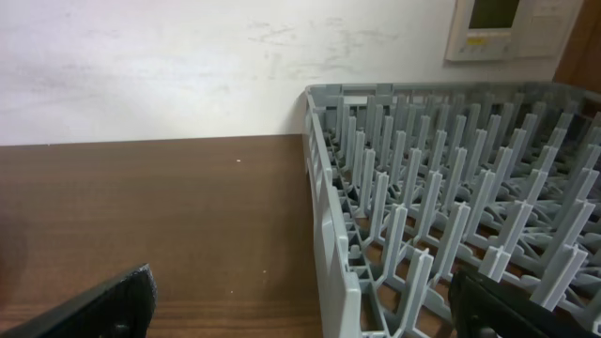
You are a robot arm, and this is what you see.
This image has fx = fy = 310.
pixel (237, 290) distance from viewpoint: 0.296 metres
pixel (228, 180) distance from viewpoint: 0.475 metres
distance camera to pixel (467, 131): 0.548 metres
pixel (101, 91) or pixel (151, 202) farther away: pixel (101, 91)
camera-to-pixel (164, 130) distance: 0.604 metres
